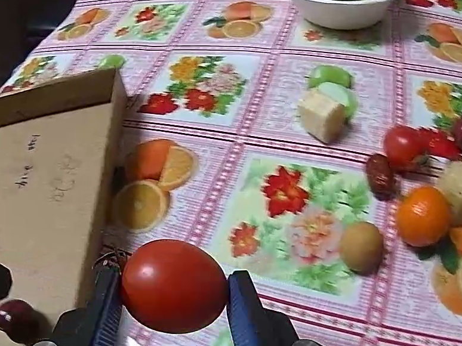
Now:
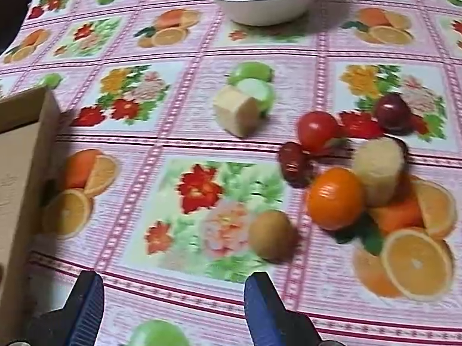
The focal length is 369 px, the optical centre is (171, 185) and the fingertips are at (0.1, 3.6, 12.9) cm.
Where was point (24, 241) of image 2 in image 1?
[98, 233]
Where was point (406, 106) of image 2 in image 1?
out of view
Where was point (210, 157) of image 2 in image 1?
[294, 160]
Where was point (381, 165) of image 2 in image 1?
out of view
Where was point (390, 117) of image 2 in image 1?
out of view
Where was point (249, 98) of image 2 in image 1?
[338, 104]
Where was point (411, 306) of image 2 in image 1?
out of view
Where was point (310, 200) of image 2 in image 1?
[398, 214]
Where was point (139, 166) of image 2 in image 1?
[219, 162]
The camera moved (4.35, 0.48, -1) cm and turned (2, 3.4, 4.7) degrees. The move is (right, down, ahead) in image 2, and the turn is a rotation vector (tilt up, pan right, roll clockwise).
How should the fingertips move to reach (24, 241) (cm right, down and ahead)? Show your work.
In image 1: (98, 233)
Lens distortion: too large to triangulate
Depth by eye ~ 24.1 cm
Right of the camera ~ -10.3 cm
Down from the camera ~ 3.9 cm
Offset = (right, down, depth) - fingertips = (-10.3, 3.9, 24.1) - (0.1, 3.6, 12.9) = (-10.4, 0.3, 11.2) cm
Between the fingers? no
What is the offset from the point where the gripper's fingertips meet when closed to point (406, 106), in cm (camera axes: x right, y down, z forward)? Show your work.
In image 1: out of view, so can't triangulate
Depth by eye ~ 22.0 cm
Right of the camera ~ 16.8 cm
Down from the camera ~ -5.7 cm
Offset = (right, down, depth) - fingertips = (16.8, -5.7, 22.0) - (0.1, 3.6, 12.9) = (16.7, -9.3, 9.1) cm
Between the fingers? no
